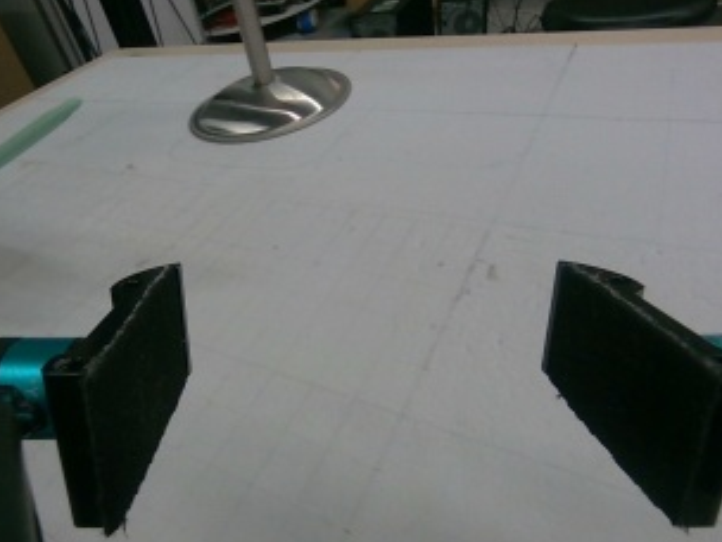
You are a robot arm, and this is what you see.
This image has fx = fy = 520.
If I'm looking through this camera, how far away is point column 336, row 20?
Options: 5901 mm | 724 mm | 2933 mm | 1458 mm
2933 mm

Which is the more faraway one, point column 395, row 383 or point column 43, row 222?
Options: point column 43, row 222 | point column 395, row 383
point column 43, row 222

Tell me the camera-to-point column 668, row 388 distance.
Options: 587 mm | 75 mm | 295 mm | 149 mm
75 mm

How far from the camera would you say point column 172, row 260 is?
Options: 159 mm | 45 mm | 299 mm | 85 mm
299 mm

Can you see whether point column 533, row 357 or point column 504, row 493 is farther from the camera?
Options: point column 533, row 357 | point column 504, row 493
point column 533, row 357

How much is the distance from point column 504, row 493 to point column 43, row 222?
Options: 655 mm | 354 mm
354 mm

